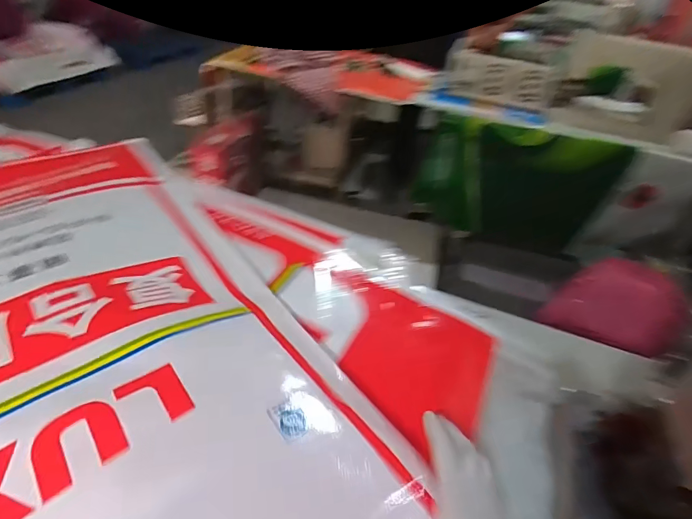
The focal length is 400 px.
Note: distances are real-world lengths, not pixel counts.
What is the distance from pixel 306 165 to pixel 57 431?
154.4 cm

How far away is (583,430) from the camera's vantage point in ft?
1.532

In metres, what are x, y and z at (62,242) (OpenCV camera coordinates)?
(-0.389, -0.023, 0.549)

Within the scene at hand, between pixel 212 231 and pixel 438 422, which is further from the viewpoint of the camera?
pixel 212 231

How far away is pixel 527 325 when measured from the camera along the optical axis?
2.103 ft

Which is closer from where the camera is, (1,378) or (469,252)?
(1,378)

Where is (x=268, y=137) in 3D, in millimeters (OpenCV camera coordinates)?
(-407, -643, 2108)

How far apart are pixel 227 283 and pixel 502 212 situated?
61.90 inches

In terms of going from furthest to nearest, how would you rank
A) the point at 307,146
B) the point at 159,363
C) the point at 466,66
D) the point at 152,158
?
the point at 307,146
the point at 466,66
the point at 152,158
the point at 159,363

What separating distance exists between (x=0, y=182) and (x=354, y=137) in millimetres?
1649

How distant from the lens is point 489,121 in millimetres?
1394

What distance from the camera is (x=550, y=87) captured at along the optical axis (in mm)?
1459

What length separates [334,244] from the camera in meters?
0.695

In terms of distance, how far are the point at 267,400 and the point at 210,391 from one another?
5.6 cm

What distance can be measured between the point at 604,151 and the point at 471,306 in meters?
1.090

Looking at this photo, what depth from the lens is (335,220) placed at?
1720 millimetres

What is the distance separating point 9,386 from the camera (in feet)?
1.267

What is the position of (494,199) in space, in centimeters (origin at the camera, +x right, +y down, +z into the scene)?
(68.3, -27.8, 184.2)

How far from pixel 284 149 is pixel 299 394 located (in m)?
1.957

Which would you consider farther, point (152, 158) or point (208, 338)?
point (152, 158)

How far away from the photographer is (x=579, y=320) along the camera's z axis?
1017 mm

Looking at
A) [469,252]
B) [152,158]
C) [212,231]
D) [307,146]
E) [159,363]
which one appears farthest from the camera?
[469,252]

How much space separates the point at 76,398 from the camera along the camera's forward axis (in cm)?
37.8
